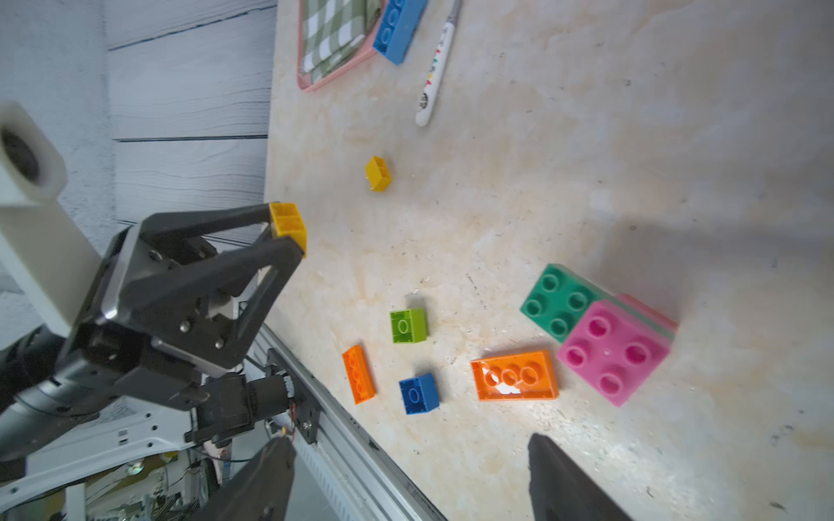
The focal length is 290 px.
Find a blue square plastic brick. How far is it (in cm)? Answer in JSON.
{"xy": [418, 389], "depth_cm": 25.8}
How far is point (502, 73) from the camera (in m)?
0.223
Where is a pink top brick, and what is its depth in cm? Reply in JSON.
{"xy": [612, 350], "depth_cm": 14.0}
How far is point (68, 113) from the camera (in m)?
0.517
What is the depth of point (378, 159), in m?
0.297
